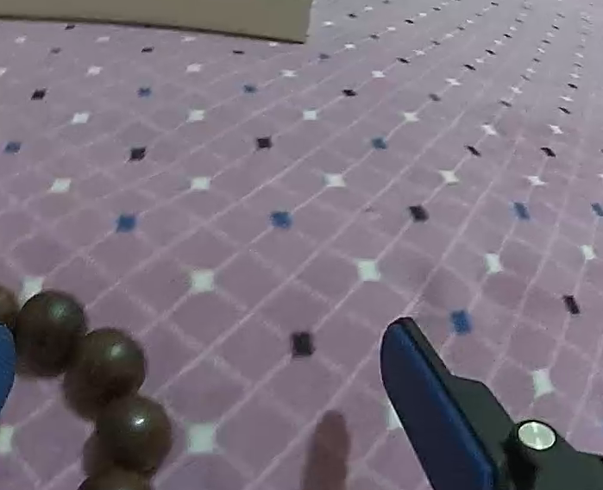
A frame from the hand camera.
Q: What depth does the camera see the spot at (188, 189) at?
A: 19.3 cm
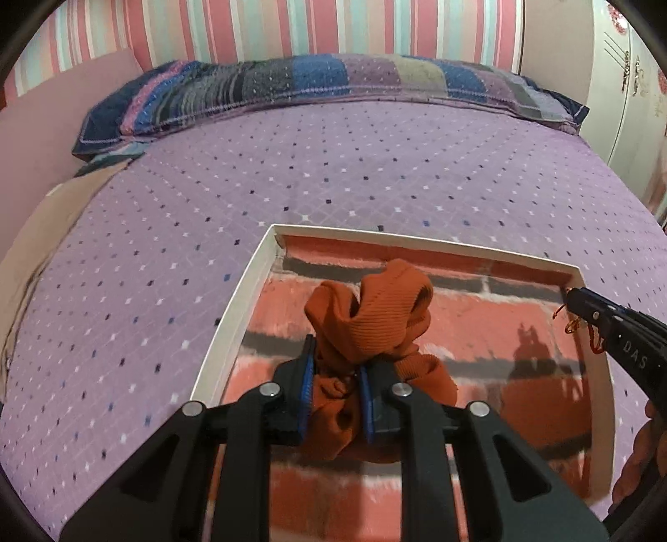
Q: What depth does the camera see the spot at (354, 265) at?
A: 23.8 cm
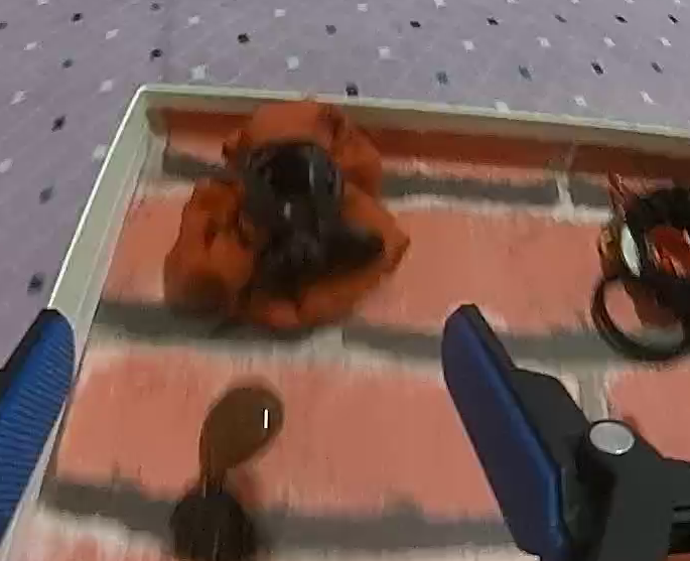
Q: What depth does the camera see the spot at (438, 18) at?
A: 36.1 cm
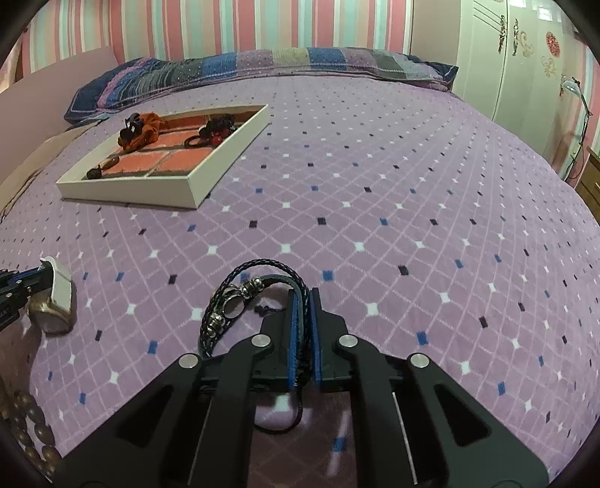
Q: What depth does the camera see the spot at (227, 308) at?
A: 12.4 cm
